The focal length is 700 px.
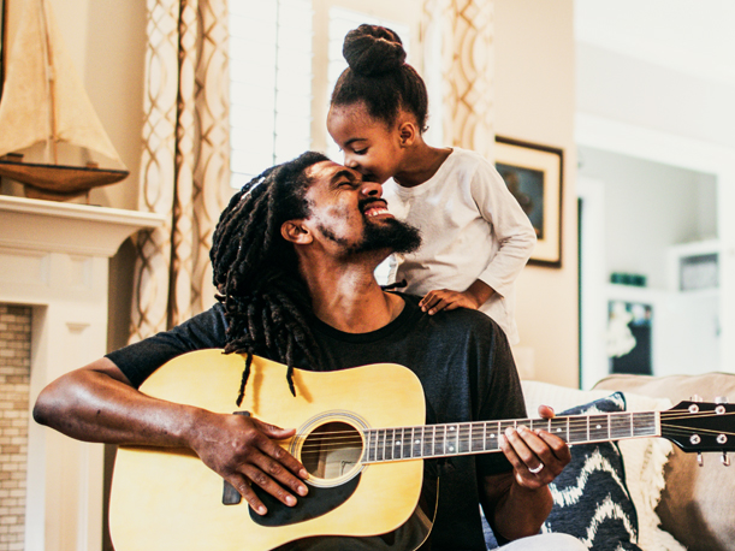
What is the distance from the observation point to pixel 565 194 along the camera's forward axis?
10.5 feet

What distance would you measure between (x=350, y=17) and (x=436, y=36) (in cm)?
35

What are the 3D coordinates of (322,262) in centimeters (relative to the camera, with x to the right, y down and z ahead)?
(-9, -3, 142)

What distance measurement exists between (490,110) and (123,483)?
2082mm

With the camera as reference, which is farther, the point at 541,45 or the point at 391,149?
the point at 541,45

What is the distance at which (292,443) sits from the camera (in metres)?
1.16

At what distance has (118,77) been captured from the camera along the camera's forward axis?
233 cm

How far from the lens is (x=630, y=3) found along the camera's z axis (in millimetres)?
4015

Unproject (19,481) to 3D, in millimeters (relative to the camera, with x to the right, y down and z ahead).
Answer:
(-1013, 601, 2015)

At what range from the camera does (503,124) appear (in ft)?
10.0

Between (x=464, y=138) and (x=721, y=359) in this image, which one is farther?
(x=721, y=359)

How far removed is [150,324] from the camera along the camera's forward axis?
2.14 meters

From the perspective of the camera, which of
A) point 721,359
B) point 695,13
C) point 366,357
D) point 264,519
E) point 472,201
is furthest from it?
point 721,359

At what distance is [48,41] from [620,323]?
4.60 meters

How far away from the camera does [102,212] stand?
78.9 inches

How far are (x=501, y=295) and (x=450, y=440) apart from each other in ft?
1.74

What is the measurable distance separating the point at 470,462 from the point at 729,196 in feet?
15.4

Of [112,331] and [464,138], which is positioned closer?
[112,331]

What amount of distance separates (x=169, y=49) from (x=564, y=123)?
1828mm

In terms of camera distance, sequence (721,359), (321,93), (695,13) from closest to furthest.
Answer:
1. (321,93)
2. (695,13)
3. (721,359)

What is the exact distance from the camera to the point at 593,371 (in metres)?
5.22

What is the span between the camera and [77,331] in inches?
81.0

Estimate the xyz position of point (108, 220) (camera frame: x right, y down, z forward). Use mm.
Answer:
(-757, -160, 2028)
